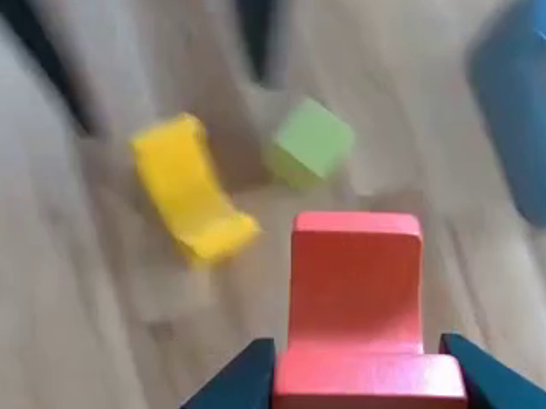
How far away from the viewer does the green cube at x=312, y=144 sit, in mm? Around 263 mm
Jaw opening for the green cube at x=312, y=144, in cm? Around 3.2 cm
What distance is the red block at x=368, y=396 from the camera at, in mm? Around 83 mm
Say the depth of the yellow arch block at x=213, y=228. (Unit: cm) Around 24.9 cm
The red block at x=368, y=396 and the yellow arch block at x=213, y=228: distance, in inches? Around 6.9 in
